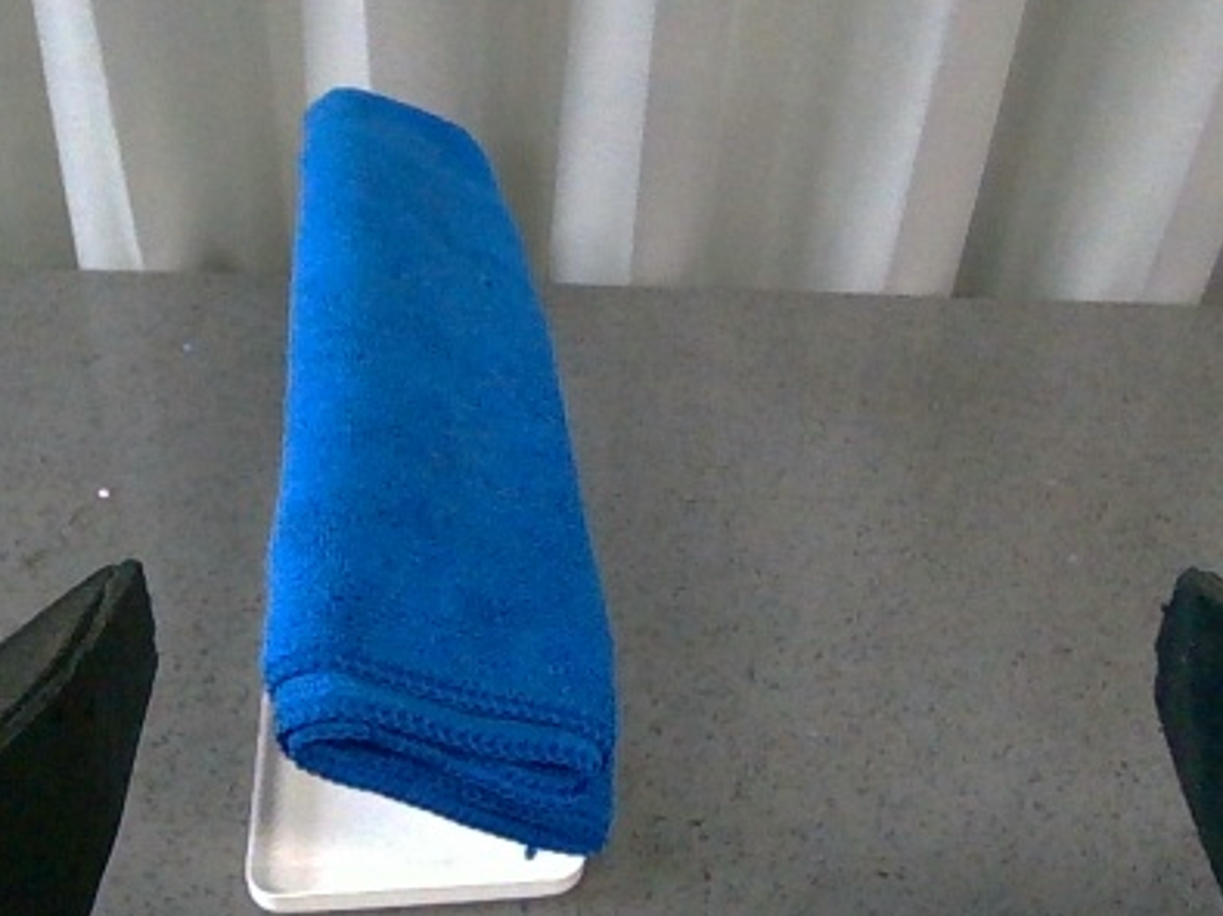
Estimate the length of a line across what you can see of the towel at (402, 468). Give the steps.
Actual size ≈ 8.9 cm
Edge pixels: (281, 462), (579, 478)
Size in pixels = √((579 - 281)² + (478 - 462)²) = 298 px
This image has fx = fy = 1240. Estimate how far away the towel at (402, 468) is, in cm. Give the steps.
Distance = focal length × actual size / size in pixels = 1240 × 8.9 / 298 = 37.0 cm
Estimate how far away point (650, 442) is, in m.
0.603
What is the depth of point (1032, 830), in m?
0.412
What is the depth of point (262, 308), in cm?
70.3
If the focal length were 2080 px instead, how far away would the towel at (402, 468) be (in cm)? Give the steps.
Distance = focal length × actual size / size in pixels = 2080 × 8.9 / 298 = 62.1 cm
